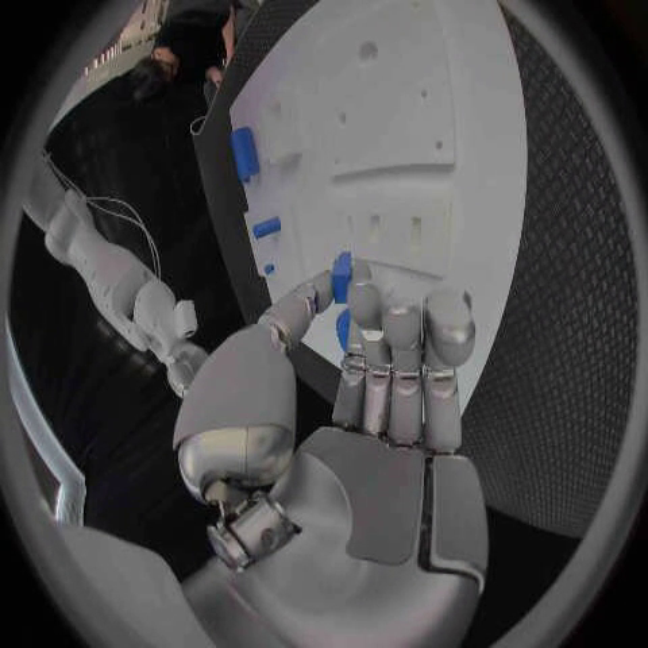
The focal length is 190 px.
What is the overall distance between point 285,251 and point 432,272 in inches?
7.73

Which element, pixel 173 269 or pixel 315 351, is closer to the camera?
pixel 315 351

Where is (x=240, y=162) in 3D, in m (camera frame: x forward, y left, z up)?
(0.208, 0.123, 0.186)

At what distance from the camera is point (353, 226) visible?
0.538ft

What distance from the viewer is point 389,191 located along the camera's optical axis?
4.94 inches

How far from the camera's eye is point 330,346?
0.995 ft

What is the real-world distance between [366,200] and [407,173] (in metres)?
0.04

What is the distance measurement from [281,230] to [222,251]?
18.56 inches

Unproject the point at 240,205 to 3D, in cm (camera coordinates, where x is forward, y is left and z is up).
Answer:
(33.7, 18.3, 20.3)

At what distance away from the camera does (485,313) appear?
4.54 inches

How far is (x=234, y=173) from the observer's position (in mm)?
304

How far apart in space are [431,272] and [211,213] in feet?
2.21

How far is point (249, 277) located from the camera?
47.1 cm

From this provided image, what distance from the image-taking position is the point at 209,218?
533 mm

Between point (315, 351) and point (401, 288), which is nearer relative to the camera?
point (401, 288)

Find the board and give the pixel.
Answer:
[405, 110]

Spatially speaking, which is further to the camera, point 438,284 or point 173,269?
point 173,269

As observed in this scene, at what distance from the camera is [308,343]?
0.36 meters
